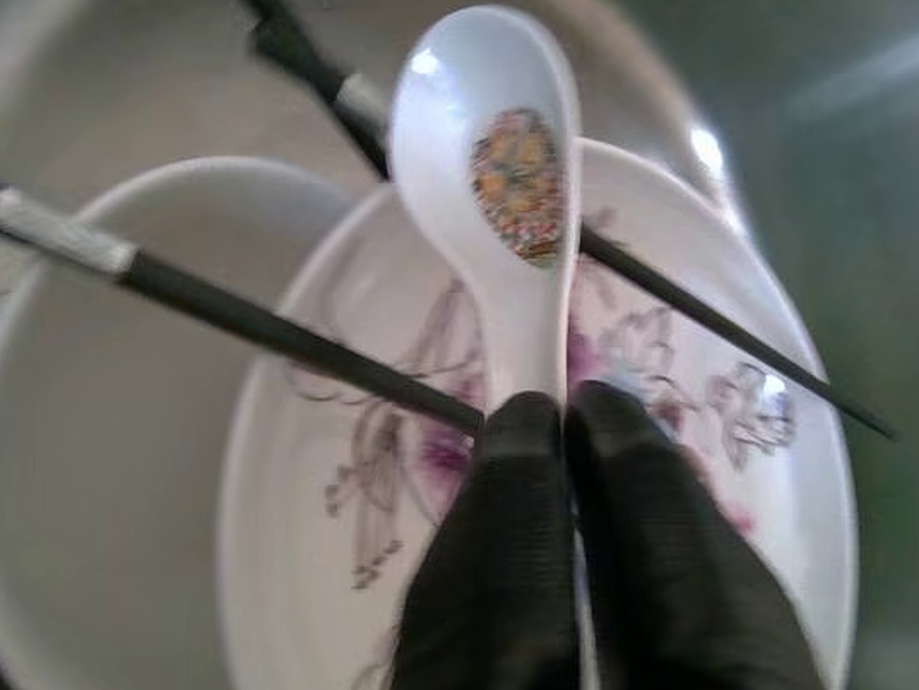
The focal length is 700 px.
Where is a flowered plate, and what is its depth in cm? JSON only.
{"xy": [339, 478], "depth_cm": 15.0}
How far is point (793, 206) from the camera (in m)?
0.277
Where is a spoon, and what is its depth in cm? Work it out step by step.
Position in the image: (485, 118)
Opposite edges: (485, 7), (485, 343)
Apparent span = 343 - 7 = 336 px
True span ≈ 6.4 cm
Depth = focal length * true span / apparent span = 700 * 6.4 / 336 = 13.3 cm
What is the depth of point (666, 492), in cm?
7.1
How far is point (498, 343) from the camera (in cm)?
13.4
